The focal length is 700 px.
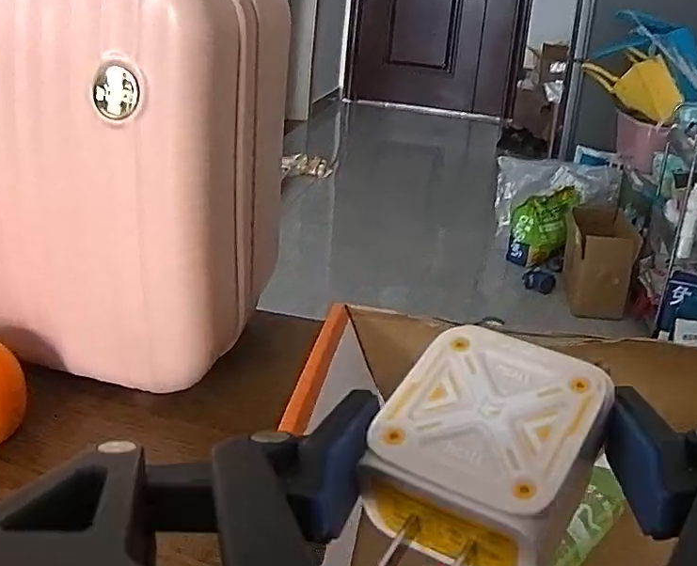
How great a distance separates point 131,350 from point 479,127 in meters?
4.149

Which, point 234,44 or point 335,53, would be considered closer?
point 234,44

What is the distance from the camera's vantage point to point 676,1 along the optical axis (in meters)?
2.442

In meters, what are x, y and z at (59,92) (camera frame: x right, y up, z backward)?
(-0.144, 0.088, -0.315)

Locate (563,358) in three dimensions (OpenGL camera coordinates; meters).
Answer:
(0.043, -0.016, -0.136)

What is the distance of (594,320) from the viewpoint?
2.104 m

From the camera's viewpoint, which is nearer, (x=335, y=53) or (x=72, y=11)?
(x=72, y=11)

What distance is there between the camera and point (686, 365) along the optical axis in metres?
0.346

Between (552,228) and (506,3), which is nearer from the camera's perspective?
(552,228)

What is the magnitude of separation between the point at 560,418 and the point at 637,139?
247.6cm

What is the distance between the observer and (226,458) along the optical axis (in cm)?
10.2

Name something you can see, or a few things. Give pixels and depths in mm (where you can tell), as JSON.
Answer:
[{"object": "green packet", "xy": [581, 534]}, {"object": "pink suitcase", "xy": [46, 178], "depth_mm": 337}]

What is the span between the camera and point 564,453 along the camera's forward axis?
0.118m

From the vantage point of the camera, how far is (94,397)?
39.3cm

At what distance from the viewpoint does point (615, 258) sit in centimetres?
202.6

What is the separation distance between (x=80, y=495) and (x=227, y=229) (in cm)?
27.8

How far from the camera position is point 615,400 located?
0.130 meters

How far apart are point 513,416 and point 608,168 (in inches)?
101.85
